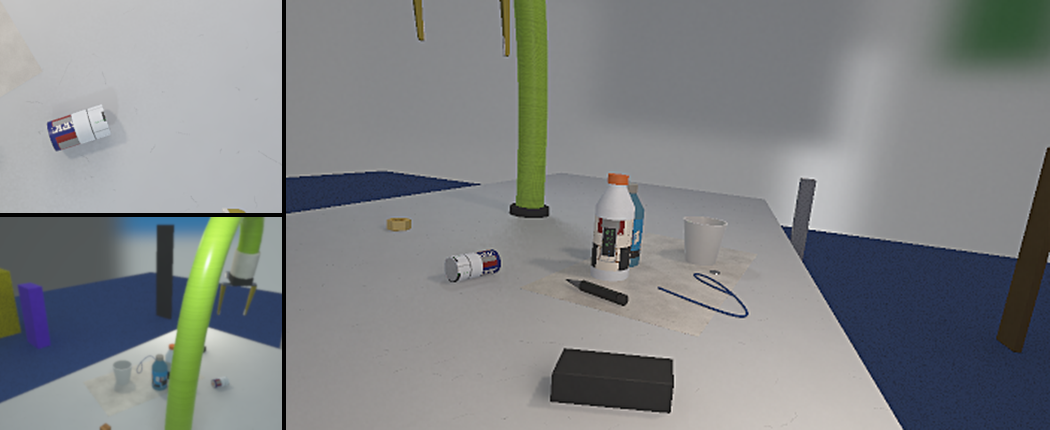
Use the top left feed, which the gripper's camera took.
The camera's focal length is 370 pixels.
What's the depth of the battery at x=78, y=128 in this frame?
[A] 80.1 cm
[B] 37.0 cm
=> [B]
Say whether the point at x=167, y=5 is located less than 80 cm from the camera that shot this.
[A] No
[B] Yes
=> [B]
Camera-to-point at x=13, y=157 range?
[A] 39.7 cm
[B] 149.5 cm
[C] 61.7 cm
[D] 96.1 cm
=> [A]
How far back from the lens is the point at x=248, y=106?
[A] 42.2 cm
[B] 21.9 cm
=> [A]
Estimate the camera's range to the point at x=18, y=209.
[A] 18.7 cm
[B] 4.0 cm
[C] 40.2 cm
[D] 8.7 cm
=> [C]
